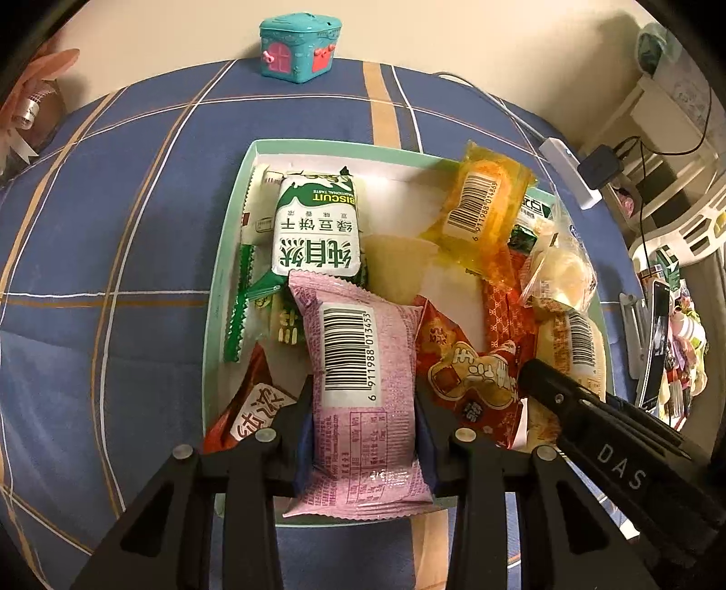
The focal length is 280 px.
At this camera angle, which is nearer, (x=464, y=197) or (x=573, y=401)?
(x=573, y=401)

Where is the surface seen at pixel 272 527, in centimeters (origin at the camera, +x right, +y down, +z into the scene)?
(-2.1, 4.9, 4.7)

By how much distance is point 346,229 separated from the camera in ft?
0.422

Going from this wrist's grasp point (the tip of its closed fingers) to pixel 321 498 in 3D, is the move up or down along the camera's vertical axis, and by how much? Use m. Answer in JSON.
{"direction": "down", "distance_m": 0.030}

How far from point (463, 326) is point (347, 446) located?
12.2 centimetres

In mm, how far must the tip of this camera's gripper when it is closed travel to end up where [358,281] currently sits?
49

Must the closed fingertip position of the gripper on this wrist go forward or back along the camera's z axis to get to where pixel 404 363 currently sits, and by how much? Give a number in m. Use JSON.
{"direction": "back", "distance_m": 0.031}

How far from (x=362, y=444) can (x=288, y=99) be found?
310 millimetres

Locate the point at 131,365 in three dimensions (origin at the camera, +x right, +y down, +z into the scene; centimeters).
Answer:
(-14.3, 3.3, 12.6)

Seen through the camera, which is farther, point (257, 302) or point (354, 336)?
point (257, 302)

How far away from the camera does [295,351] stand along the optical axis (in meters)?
0.136

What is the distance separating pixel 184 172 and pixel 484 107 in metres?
0.404

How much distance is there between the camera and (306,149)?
6.80 inches

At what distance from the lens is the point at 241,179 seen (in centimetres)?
14.9

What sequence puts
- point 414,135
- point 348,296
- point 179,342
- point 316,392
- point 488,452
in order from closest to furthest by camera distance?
point 488,452, point 316,392, point 348,296, point 179,342, point 414,135

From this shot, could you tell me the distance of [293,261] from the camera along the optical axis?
117 millimetres

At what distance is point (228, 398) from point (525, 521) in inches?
5.32

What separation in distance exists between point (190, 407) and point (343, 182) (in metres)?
0.152

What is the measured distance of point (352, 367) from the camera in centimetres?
9.4

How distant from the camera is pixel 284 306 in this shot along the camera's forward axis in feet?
0.427

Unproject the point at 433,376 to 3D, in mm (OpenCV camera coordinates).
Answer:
(33, 30, 124)

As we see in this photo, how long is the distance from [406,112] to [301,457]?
0.318 m

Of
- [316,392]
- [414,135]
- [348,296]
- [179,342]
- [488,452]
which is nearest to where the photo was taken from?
[488,452]

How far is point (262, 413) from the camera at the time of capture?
11.5cm

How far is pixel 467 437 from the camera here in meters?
0.074

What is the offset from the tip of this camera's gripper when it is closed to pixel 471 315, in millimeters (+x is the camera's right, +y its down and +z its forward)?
(75, -32, 49)

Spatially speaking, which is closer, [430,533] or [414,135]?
[430,533]
